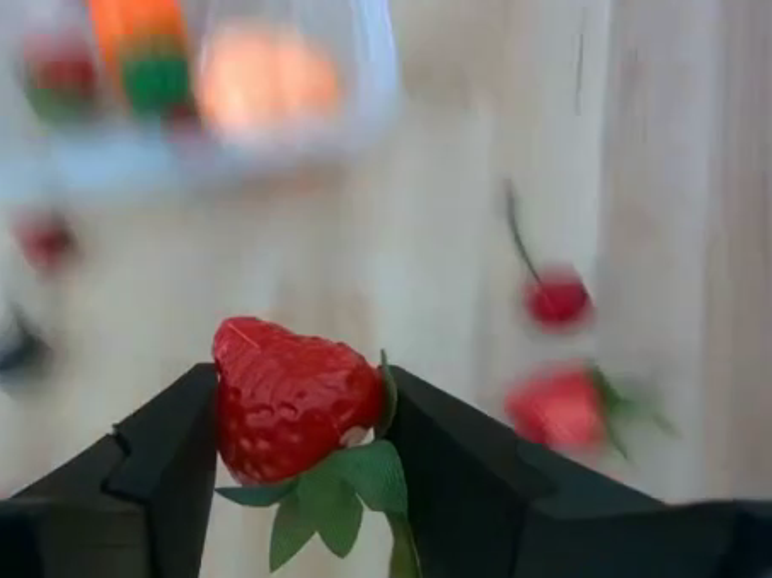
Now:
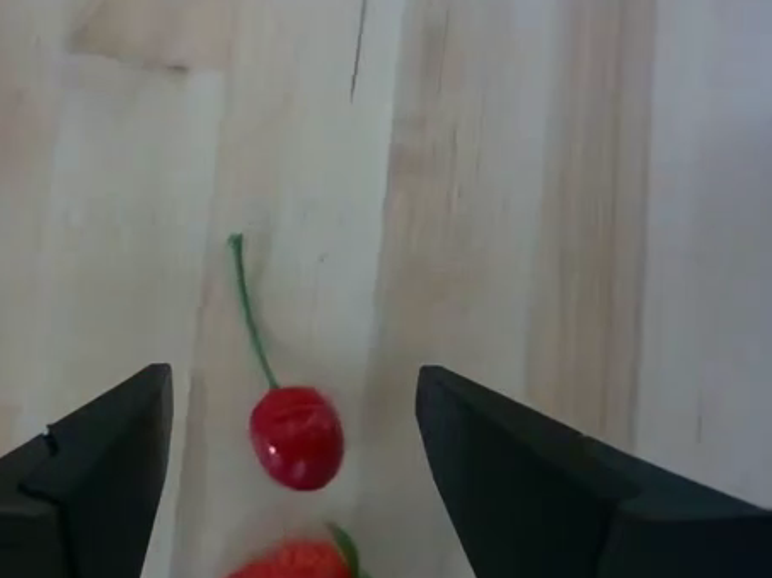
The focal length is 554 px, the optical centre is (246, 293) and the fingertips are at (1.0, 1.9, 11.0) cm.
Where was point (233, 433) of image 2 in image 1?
[509, 306]
